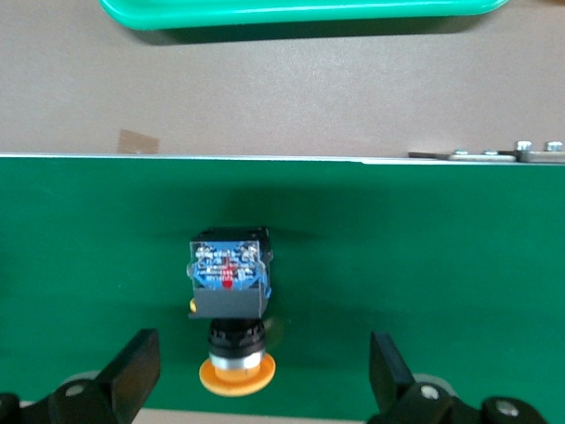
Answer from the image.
Would the jaws have to travel up or down in the wrist-cam image to be aimed directly at the green tray seen at 143,7?
A: down
B: up
B
Relative to my fingertips, how far to the side is the green tray seen at 143,7?
A: left by 8.1 cm
B: right by 8.1 cm
A
The green tray seen at 143,7 is how far from the camera?
A: 22.2 cm
B: 10.6 cm
C: 46.6 cm
A
